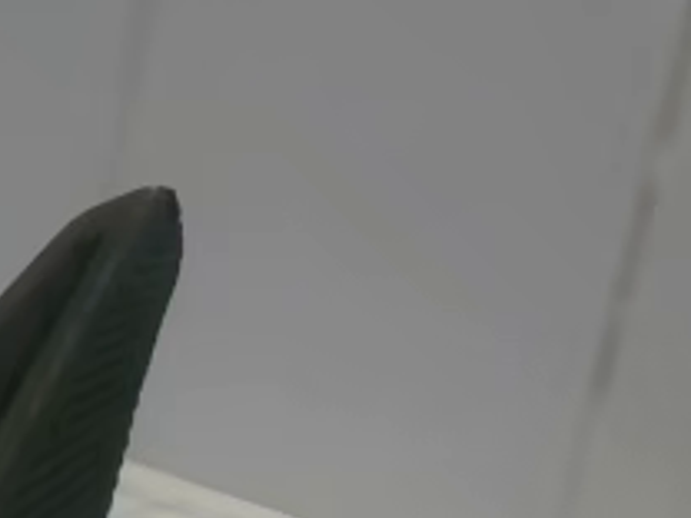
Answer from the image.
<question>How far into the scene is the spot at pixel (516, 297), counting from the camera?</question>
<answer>About 740 millimeters.</answer>
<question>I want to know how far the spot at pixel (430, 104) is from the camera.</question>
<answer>About 744 millimeters.</answer>
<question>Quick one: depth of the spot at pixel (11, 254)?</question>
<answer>About 892 millimeters.</answer>
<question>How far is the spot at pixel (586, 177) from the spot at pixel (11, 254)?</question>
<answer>About 462 millimeters.</answer>
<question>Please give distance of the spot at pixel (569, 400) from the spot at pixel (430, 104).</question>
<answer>About 226 millimeters.</answer>
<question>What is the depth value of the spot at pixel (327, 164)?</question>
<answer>About 779 millimeters.</answer>
